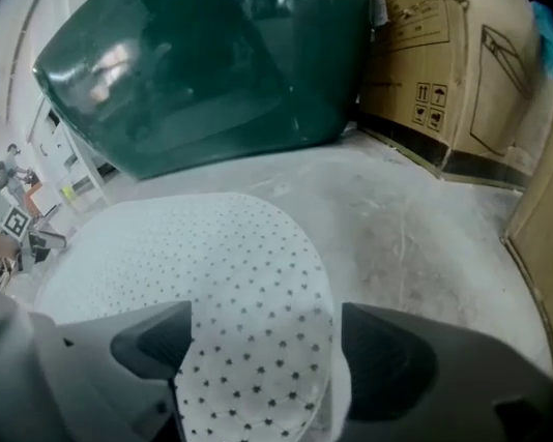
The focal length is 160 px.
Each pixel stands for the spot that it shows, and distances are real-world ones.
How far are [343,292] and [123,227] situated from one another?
383 mm

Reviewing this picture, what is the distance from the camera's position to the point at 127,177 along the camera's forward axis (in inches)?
20.94

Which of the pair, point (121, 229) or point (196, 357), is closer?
point (196, 357)

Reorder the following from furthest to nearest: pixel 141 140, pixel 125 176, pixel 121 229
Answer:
pixel 125 176 → pixel 141 140 → pixel 121 229

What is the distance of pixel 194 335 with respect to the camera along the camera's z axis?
100 millimetres

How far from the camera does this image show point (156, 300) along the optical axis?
0.402ft

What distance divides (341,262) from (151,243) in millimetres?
249

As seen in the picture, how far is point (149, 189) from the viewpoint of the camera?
1.161 feet

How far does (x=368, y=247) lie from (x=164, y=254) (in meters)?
0.24

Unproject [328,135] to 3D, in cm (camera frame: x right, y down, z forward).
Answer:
(14.1, -22.8, 38.3)

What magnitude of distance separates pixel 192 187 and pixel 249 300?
28.2cm

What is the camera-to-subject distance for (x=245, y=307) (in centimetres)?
11.8

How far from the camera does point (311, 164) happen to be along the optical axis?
32.1 cm

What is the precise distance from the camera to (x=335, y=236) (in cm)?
17.1

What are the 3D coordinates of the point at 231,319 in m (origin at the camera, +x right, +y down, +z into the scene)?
(-0.036, 0.081, 0.111)

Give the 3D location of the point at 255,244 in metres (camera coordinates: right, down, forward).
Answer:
(-0.023, 0.026, 0.170)

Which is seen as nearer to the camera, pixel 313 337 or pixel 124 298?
pixel 313 337

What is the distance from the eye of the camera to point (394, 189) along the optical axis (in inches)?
8.96

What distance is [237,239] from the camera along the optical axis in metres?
0.18

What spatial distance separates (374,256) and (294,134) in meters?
0.33

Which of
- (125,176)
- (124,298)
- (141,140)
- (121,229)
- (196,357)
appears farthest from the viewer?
(125,176)

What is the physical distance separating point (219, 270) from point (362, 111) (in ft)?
2.30

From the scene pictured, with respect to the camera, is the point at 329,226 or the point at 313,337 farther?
the point at 329,226
